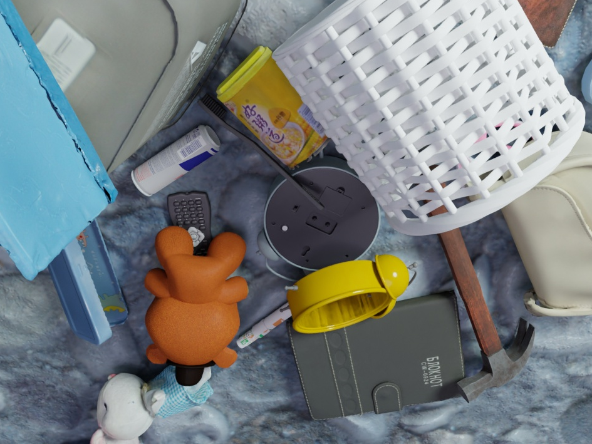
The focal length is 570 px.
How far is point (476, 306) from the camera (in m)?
0.648
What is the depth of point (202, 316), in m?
0.581
